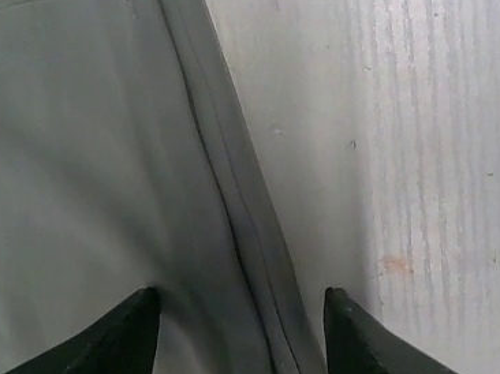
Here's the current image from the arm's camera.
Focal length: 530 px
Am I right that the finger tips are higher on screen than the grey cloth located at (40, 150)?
no
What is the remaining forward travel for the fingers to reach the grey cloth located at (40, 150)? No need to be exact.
approximately 3 centimeters
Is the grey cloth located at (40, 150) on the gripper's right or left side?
left
